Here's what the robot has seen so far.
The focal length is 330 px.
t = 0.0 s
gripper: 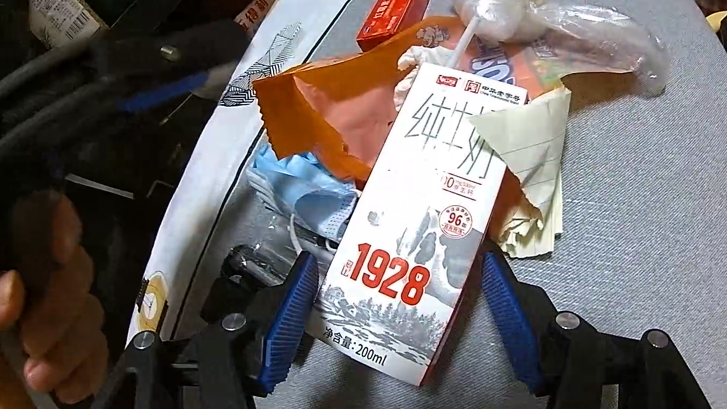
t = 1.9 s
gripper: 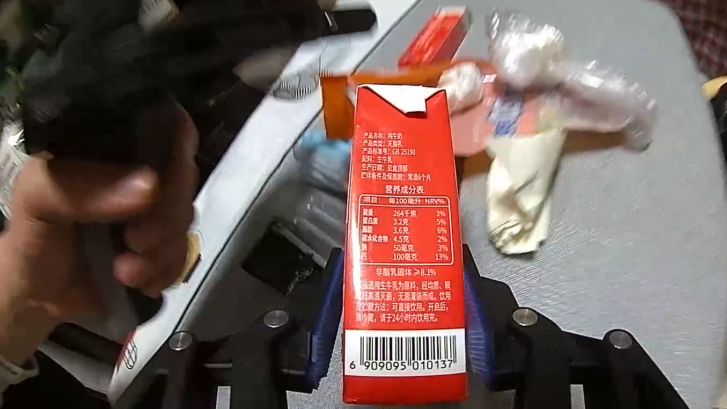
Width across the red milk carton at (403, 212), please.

3.6 centimeters.

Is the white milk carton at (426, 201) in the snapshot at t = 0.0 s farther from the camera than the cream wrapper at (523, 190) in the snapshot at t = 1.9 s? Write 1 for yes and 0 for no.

0

